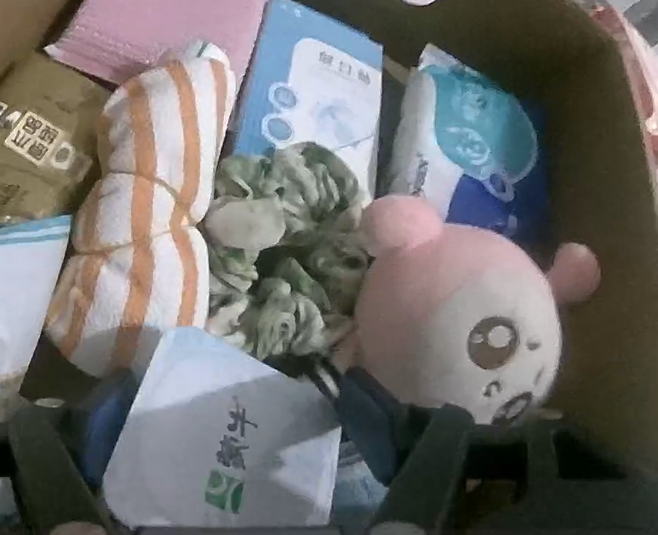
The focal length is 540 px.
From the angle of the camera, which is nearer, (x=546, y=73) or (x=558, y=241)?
(x=558, y=241)

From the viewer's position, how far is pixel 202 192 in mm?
175

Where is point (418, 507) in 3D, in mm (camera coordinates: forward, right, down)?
(68, 13, 32)

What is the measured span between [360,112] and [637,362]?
0.567 ft

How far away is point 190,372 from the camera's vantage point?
12.9 cm

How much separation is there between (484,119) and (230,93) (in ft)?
0.461

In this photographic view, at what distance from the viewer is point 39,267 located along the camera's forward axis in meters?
0.149

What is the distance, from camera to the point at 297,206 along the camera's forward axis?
0.205 meters

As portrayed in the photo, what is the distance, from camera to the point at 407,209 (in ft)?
0.645

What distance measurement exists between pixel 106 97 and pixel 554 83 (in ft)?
0.839

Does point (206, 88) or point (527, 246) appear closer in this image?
point (206, 88)

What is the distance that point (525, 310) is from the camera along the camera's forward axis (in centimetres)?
19.3

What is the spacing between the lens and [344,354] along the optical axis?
0.205 meters

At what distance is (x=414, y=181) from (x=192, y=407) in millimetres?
156

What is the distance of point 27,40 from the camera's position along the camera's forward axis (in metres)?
0.185

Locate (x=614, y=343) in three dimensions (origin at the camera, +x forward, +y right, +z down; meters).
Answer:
(0.204, 0.121, 0.032)

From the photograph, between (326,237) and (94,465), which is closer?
(94,465)

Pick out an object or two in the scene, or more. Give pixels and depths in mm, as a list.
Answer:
- white milk pouch (227, 454): 119 mm
- brown cardboard box (561, 63): 287 mm
